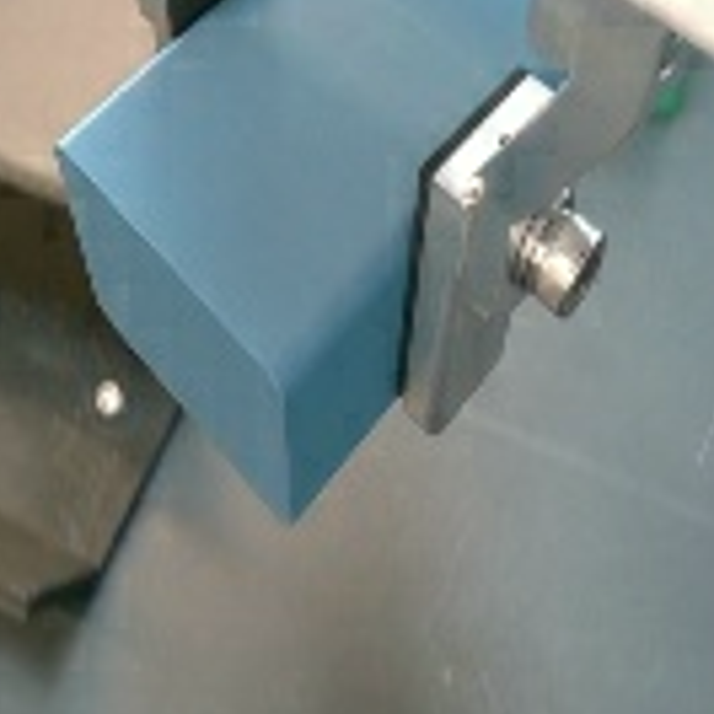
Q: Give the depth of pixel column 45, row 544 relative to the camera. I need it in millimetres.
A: 278 millimetres
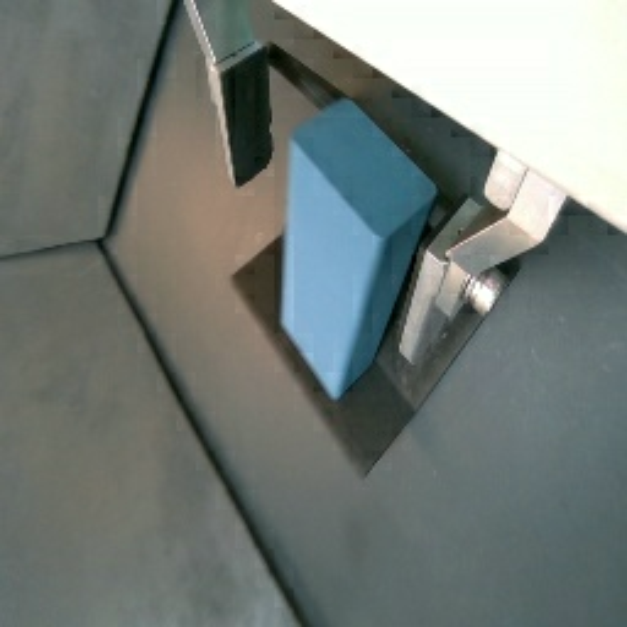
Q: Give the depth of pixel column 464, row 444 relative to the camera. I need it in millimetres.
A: 205 millimetres
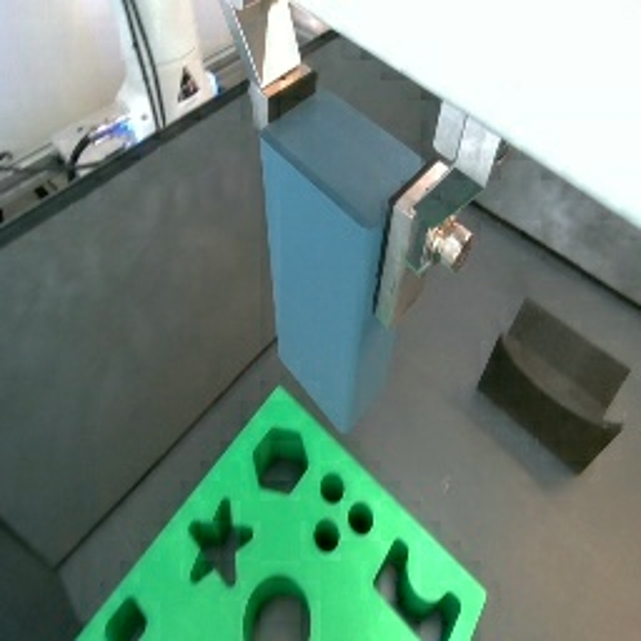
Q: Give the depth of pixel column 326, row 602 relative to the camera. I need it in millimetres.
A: 308 millimetres
